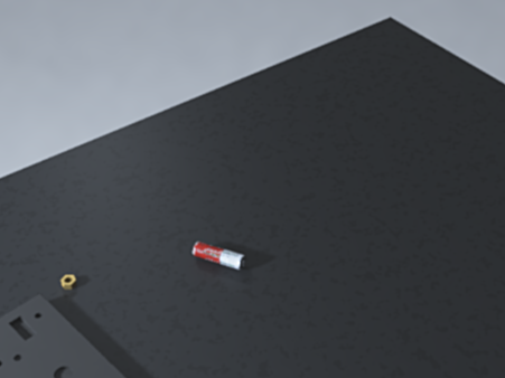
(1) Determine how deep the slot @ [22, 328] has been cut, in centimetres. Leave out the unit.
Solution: 0.7
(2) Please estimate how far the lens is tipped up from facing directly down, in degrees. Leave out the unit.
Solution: 50
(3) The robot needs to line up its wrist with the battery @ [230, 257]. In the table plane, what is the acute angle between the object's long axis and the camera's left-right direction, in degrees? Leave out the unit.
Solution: 26
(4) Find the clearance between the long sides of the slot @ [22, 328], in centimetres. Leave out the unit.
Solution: 1.6
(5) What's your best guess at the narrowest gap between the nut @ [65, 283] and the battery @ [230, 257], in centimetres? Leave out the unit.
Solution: 14.6
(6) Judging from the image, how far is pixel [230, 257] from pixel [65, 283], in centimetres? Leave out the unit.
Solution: 20.2
